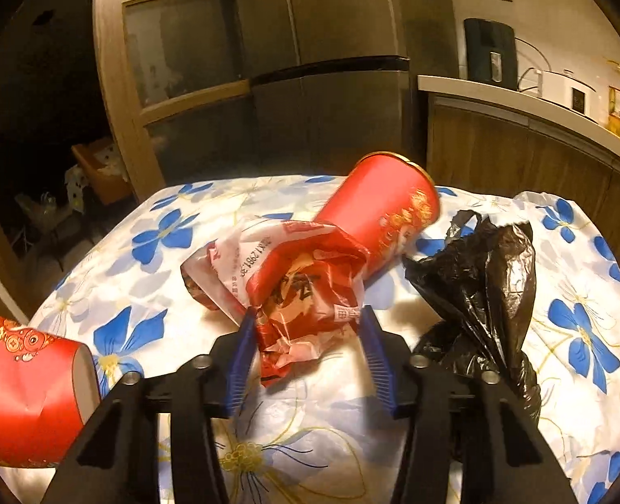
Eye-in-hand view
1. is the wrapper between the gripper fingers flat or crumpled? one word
Crumpled
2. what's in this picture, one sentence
A gripper is over a table with a floral cloth, with red paper cups and some discarded packaging on it, and a kitchen area behind.
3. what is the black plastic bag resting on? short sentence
It's resting on the flower-patterned tablecloth.
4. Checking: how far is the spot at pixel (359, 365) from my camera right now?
12.2cm.
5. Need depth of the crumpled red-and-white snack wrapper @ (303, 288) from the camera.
11.0cm.
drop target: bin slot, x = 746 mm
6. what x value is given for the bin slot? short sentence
The bin slot x value is 746 mm.
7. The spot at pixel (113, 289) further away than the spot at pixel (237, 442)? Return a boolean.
True
